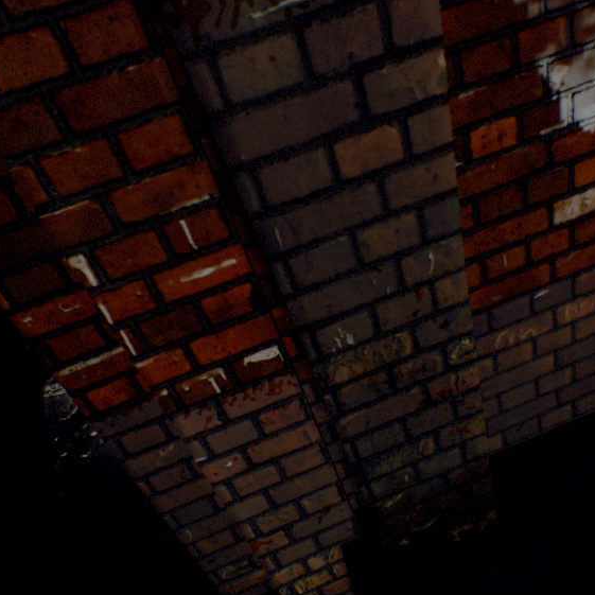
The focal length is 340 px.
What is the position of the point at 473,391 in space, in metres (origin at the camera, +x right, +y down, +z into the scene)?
(0.51, 0.27, 0.95)

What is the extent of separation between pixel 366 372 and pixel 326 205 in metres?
0.43

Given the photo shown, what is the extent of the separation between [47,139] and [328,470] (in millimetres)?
1104

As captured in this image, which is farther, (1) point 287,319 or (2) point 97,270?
(1) point 287,319

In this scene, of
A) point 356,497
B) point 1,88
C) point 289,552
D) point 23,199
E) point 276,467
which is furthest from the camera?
point 356,497

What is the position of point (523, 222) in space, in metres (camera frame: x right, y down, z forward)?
(0.69, -0.23, 1.00)

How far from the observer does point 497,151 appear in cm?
92

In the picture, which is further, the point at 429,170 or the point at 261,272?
the point at 261,272

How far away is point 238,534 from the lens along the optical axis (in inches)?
51.7

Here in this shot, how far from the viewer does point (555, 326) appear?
3.78ft

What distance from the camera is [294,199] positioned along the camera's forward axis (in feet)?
2.25

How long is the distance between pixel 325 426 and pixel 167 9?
1.11m

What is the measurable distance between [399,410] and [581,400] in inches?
36.9

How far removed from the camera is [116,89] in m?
0.67

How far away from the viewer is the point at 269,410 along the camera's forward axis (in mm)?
961

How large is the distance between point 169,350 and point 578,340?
1.39 m

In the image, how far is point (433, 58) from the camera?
0.64 metres

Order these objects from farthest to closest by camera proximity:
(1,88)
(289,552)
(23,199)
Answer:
(289,552) > (23,199) > (1,88)

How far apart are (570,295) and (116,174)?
138cm

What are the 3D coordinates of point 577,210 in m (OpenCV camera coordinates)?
(0.87, -0.27, 1.02)

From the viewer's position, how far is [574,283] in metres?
1.11

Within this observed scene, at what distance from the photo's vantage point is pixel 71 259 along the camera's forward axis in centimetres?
75

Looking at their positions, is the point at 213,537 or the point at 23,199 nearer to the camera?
the point at 23,199
